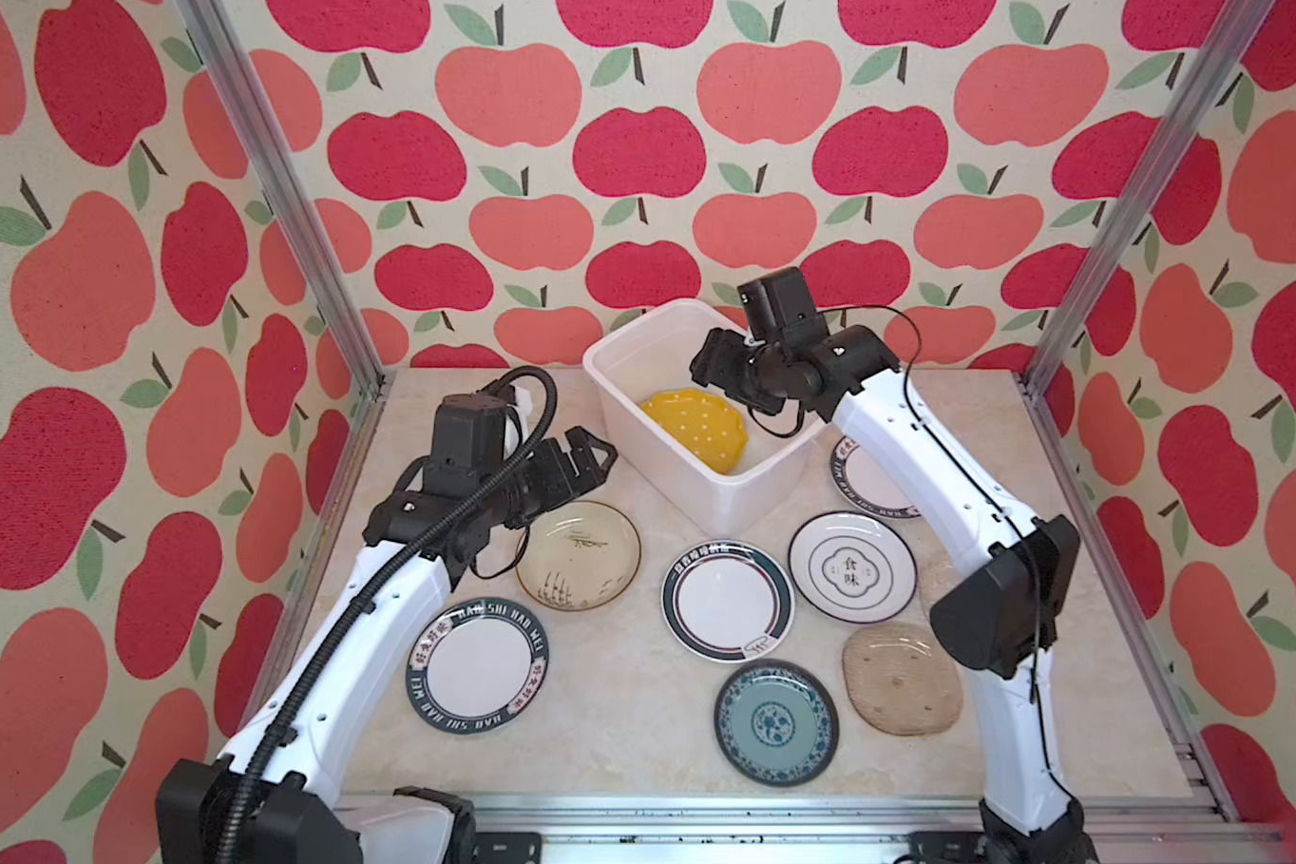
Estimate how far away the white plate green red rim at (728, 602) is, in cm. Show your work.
Edges: (728, 540), (728, 663)
Real span ≈ 17.7 cm
Span in pixels = 663 - 540 = 123 px
Focal length ≈ 700 px
Depth = focal length × real span / span in pixels = 700 × 17.7 / 123 = 100.7 cm
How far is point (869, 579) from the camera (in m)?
0.979
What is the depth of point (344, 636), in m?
0.473
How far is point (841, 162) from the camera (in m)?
0.986
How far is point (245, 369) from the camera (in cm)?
91.1
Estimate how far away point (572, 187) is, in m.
1.009
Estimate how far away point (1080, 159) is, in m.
0.968
